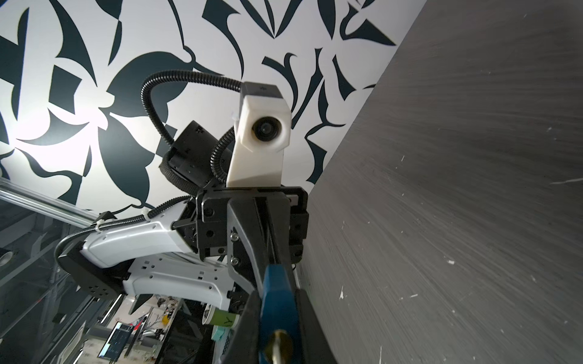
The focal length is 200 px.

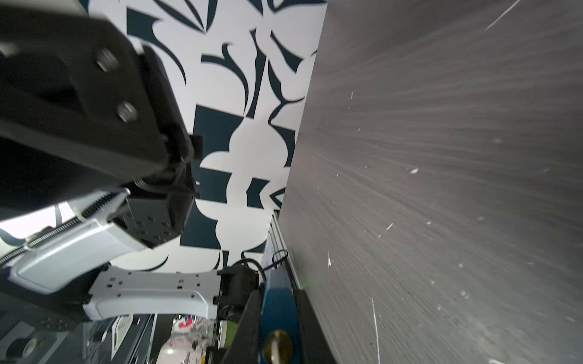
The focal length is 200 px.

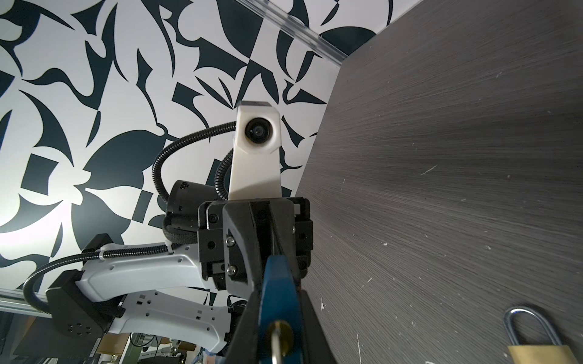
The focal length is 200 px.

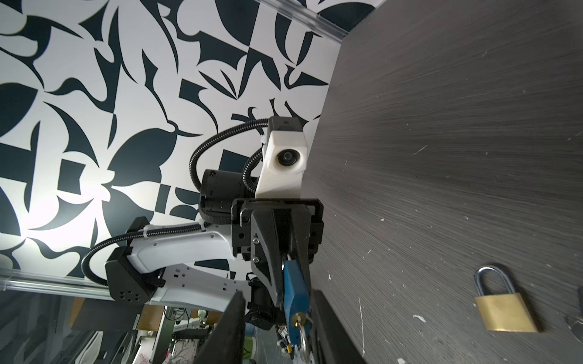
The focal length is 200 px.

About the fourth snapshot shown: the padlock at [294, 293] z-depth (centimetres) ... 12.4
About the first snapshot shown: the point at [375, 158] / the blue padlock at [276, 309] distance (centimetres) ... 40.9
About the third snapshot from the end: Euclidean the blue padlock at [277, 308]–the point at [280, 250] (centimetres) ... 48.1
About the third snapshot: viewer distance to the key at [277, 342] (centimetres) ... 6.1
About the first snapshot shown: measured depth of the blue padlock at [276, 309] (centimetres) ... 7.4
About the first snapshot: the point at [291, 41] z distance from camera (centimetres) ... 54.6
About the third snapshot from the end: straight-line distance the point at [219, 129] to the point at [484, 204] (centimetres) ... 58.3
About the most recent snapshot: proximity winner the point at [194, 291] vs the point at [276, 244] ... point at [276, 244]
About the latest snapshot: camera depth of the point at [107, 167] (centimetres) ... 64.4
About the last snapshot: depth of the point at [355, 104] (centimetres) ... 50.8
